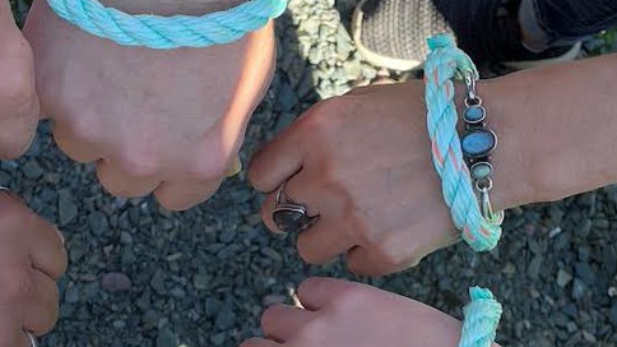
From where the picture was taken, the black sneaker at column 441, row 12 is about 1.3 meters away.
